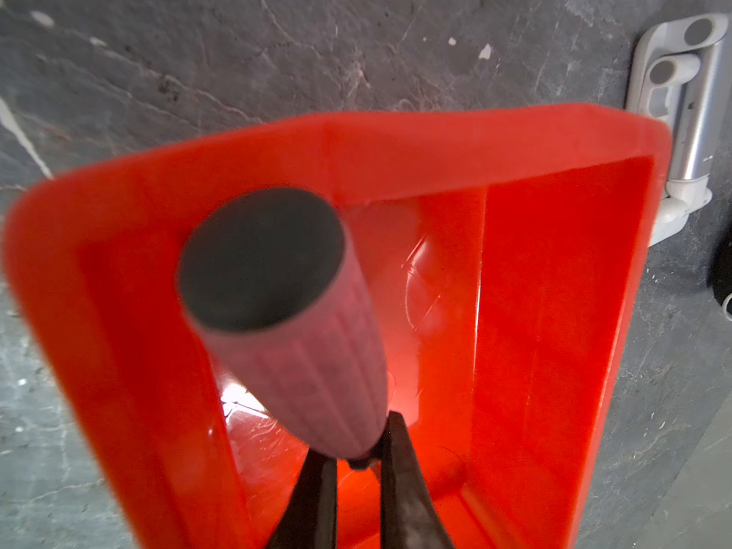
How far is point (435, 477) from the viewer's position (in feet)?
0.567

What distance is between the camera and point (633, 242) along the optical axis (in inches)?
3.53

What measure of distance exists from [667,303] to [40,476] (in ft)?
1.280

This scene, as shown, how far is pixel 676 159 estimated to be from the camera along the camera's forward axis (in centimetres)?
16.5

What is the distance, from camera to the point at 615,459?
320 millimetres

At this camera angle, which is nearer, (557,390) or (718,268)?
(557,390)

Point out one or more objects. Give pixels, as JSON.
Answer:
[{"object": "pale red handle", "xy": [297, 333]}, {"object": "bin", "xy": [396, 137]}]

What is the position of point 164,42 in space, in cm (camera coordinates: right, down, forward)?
(-5.2, -5.6, 7.6)

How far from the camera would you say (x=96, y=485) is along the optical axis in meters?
0.103

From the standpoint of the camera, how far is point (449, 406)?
0.528ft

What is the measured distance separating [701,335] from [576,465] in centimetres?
32.9

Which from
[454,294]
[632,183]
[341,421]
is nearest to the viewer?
[341,421]

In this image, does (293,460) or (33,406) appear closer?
(33,406)

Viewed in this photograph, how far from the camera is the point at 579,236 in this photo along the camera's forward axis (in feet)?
0.334

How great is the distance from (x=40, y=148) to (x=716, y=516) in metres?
0.804

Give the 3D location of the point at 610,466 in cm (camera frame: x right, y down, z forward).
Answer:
(24.4, 17.9, 31.9)

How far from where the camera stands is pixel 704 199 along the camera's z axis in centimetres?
17.8

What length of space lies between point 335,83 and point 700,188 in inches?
8.17
